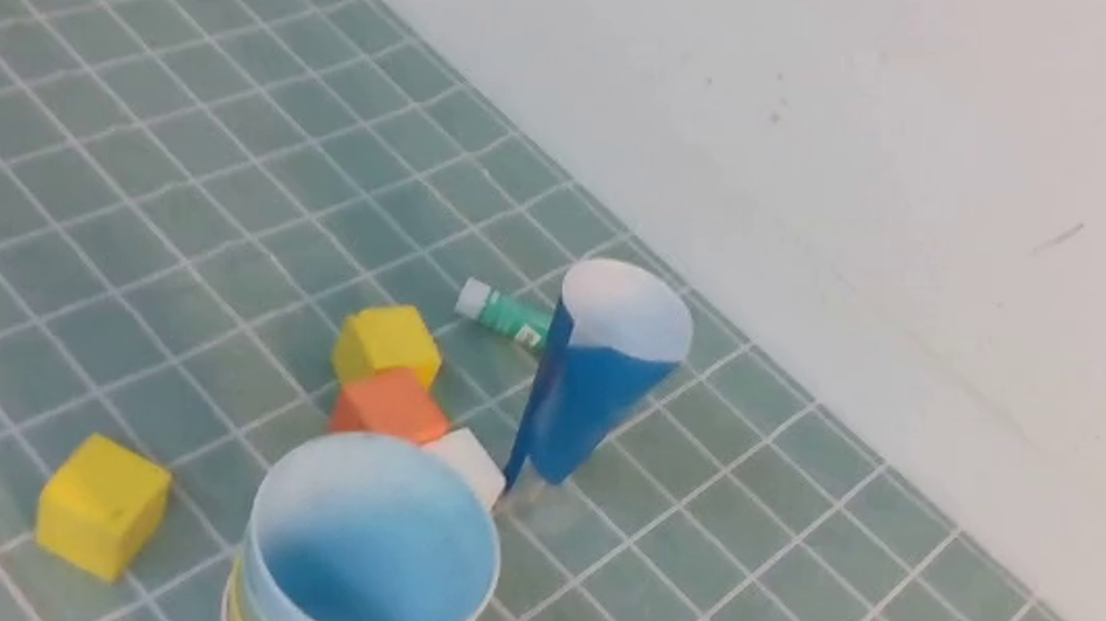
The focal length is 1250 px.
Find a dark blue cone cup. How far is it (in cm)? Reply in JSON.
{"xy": [621, 328], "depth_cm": 52.3}
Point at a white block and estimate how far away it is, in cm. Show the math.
Pixel: (488, 474)
Edges: (445, 437), (501, 492)
Size in pixels = sqrt((501 - 445)**2 + (492 - 437)**2) = 78 px
Real size ~ 3.6 cm
Distance = focal length * real size / size in pixels = 1250 * 3.6 / 78 = 57.7 cm
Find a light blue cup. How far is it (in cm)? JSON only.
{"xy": [371, 544], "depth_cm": 44.3}
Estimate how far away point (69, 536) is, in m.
0.50
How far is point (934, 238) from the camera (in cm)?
63.8
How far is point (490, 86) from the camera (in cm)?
81.5
